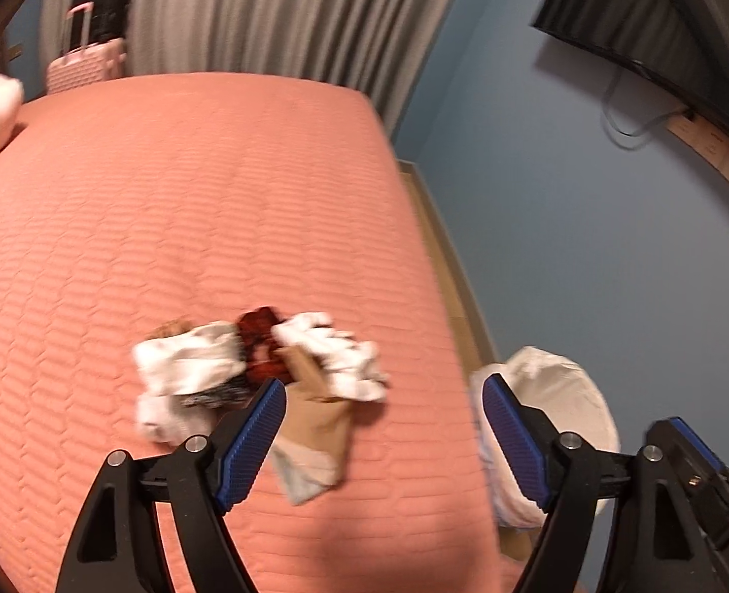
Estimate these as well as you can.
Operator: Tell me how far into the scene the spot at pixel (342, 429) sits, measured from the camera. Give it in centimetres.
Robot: Depth: 22.1 centimetres.
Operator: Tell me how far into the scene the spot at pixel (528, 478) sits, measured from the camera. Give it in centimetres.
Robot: Depth: 6.5 centimetres.
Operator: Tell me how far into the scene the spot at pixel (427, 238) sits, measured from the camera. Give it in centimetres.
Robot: Depth: 127.4 centimetres.
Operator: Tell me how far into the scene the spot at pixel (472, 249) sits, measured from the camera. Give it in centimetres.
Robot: Depth: 108.5 centimetres.
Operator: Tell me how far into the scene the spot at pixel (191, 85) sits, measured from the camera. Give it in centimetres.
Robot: Depth: 66.9 centimetres.
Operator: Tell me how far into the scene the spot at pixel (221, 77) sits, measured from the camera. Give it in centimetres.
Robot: Depth: 74.5 centimetres.
